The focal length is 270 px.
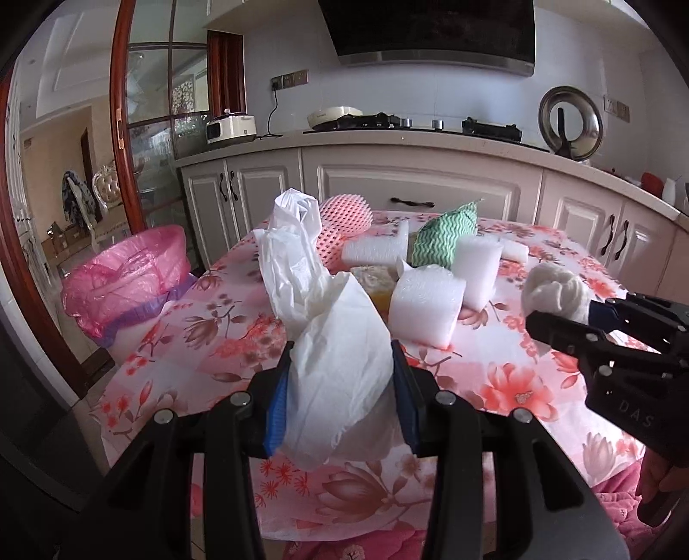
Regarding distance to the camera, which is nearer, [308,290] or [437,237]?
[308,290]

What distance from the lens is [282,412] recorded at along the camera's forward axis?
3.24 inches

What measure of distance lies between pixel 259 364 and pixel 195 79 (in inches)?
69.74

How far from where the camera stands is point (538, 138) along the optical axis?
82.7 centimetres

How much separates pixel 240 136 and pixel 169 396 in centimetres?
133.8

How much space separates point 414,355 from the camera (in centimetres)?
24.5

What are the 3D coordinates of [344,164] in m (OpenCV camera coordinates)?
(0.001, -0.360, 0.754)

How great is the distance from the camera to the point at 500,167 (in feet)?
1.836

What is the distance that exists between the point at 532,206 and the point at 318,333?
2.409ft

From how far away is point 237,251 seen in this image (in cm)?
47.0

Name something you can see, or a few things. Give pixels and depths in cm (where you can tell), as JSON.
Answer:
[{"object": "floral table", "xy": [508, 388], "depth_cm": 19.6}, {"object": "white plastic bag", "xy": [336, 345], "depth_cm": 9.8}, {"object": "glass door", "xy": [168, 129]}, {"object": "pink bag", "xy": [125, 276], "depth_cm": 25.8}, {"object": "green wavy cloth", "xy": [444, 235], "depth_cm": 32.1}]

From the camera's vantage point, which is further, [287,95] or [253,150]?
[287,95]

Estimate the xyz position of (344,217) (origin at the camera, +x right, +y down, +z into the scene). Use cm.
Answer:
(0.1, -11.5, 45.6)

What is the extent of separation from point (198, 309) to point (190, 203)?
3.723 ft

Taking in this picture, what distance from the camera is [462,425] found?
62 mm

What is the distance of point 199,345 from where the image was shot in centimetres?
26.5

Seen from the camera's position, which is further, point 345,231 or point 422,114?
point 422,114

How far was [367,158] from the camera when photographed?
0.711 meters
